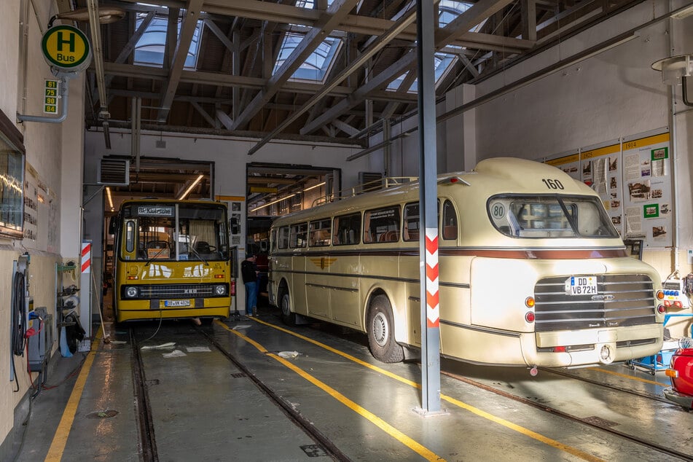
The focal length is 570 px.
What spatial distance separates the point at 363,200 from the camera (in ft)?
32.2

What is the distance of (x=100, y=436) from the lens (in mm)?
5363

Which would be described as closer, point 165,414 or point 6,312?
point 6,312

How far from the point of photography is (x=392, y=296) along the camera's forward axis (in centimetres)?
851

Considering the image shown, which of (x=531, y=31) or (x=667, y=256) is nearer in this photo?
(x=667, y=256)

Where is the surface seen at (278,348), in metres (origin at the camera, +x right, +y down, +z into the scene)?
(-1.21, 2.08, 10.12)

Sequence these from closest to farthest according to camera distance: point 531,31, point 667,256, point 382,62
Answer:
point 667,256, point 531,31, point 382,62

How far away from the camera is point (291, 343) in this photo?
10703mm

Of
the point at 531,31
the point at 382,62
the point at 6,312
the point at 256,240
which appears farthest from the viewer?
the point at 256,240

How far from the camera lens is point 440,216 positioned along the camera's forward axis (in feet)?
24.8

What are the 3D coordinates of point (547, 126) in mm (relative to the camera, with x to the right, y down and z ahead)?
(4022, -2091, 11484)

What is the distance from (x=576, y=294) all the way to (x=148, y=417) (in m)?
4.81

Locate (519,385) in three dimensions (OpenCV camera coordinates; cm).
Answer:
(221, 197, 731)

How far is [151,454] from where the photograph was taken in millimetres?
4855

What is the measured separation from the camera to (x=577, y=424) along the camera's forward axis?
566 cm

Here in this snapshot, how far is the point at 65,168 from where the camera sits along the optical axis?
10.7 m

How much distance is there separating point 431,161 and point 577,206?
2336mm

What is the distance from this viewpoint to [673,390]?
19.4 ft

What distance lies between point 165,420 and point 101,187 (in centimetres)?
1128

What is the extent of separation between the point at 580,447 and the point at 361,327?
493cm

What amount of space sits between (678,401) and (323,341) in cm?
652

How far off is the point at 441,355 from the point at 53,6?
755cm

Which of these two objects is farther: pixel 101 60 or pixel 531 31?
pixel 531 31
